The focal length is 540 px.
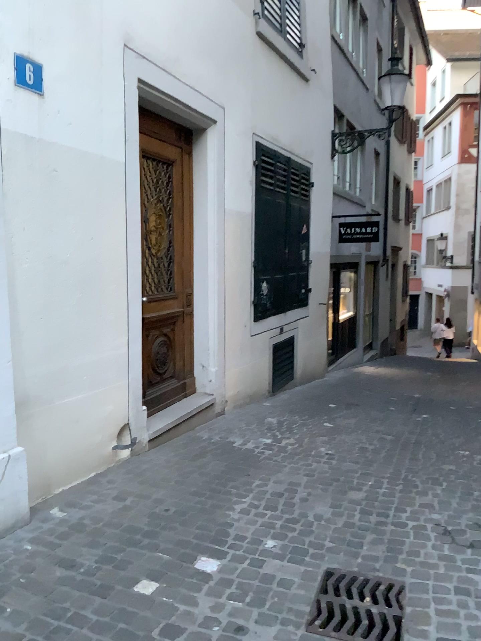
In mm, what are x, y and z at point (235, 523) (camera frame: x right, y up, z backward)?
(-22, -1170, -2986)

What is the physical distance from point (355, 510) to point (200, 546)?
101cm

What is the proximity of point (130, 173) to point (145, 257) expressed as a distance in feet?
2.86

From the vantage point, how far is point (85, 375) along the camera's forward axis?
3412 mm

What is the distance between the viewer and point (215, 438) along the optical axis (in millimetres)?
4547

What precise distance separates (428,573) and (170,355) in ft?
9.53

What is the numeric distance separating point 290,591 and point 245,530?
552mm

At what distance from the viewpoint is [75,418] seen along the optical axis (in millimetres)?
3348

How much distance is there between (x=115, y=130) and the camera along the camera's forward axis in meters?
3.54

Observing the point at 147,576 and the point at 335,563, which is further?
the point at 335,563

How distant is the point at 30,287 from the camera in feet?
9.47

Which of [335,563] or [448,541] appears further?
[448,541]

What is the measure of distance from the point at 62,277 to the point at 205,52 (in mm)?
2539

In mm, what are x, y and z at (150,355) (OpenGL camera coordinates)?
(-750, -354, -4508)

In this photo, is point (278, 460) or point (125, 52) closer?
point (125, 52)

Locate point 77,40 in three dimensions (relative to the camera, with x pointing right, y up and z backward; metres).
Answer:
(-0.95, 1.60, -3.14)

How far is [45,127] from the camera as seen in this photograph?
293 centimetres

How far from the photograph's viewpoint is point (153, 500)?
321cm

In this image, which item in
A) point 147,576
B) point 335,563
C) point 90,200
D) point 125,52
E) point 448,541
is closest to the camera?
point 147,576

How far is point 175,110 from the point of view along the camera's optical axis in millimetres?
4395

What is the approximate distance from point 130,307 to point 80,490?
4.08 feet

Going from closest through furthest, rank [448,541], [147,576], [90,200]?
[147,576]
[448,541]
[90,200]

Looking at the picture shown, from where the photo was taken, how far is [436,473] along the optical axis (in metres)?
3.89
